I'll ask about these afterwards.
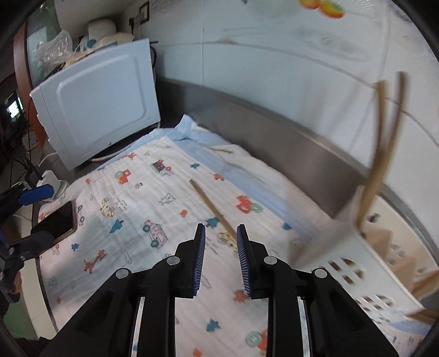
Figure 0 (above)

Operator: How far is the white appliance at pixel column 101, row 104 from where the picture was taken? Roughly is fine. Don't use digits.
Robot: two hundred eighty-one millimetres
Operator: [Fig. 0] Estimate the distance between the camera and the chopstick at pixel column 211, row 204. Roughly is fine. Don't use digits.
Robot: two hundred sixty-seven millimetres
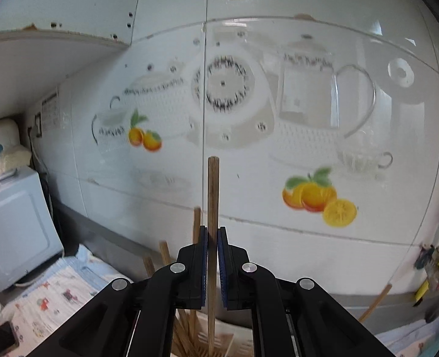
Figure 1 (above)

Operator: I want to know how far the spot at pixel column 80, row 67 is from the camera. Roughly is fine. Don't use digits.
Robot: two hundred forty millimetres
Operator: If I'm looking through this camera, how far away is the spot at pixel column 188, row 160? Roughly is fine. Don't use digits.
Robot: two hundred thirty-four millimetres
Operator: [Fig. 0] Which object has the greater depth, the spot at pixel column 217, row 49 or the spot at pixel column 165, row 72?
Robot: the spot at pixel column 165, row 72
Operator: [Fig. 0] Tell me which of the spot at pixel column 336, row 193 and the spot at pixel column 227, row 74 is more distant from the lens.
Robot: the spot at pixel column 227, row 74
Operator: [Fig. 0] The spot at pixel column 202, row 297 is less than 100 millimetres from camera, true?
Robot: no
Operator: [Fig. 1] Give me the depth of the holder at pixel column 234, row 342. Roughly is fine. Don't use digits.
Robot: one hundred sixty-two millimetres
